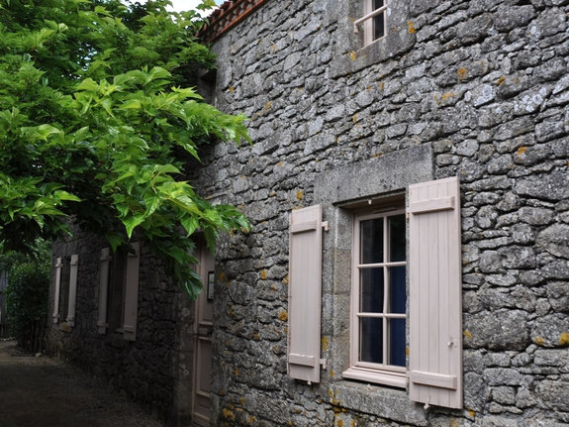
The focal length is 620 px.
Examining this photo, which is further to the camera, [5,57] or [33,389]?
[33,389]

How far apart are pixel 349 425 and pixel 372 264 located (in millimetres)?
1120

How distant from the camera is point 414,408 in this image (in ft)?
12.4

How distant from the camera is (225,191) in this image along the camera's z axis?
6.18m

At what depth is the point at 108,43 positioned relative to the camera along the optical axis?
6.17 metres

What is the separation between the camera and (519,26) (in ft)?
11.3

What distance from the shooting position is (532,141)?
10.8 ft

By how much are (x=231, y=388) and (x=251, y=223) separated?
1511 millimetres

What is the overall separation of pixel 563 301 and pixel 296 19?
11.1 feet

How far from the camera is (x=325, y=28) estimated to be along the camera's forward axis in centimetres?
495

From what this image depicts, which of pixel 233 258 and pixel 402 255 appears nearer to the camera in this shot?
pixel 402 255

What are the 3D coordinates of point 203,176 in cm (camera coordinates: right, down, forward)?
(-86, -39, 662)

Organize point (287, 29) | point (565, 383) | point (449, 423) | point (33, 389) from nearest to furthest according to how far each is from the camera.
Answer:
point (565, 383) → point (449, 423) → point (287, 29) → point (33, 389)

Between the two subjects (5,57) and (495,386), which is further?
(5,57)

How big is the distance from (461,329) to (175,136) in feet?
8.52

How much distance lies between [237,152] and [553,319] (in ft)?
11.9

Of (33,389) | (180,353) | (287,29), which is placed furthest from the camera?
(33,389)

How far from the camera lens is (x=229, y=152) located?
619cm

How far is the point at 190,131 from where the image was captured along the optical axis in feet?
16.5

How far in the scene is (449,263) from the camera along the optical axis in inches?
143

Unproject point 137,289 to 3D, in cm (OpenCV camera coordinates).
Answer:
(-189, 98, 805)

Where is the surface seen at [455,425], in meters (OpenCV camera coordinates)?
(0.98, 1.21, 3.54)

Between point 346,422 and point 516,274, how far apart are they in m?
1.69
